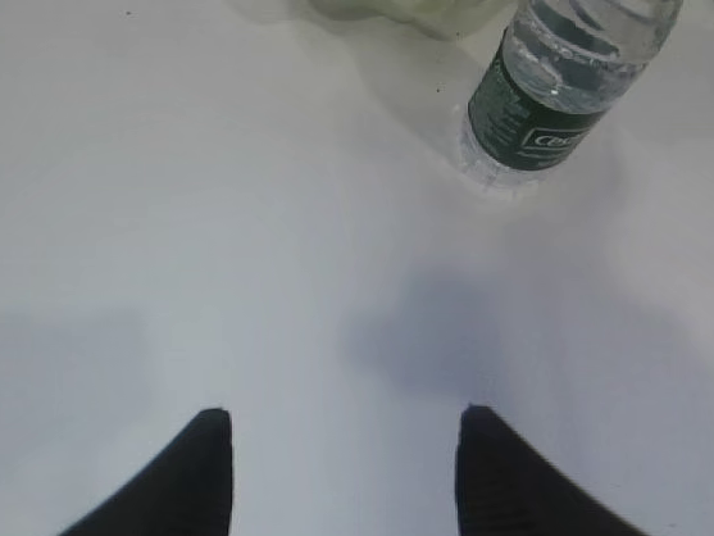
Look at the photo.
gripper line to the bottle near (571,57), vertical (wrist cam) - up by 2.7in
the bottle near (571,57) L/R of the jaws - right
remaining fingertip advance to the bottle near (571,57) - 6.8in
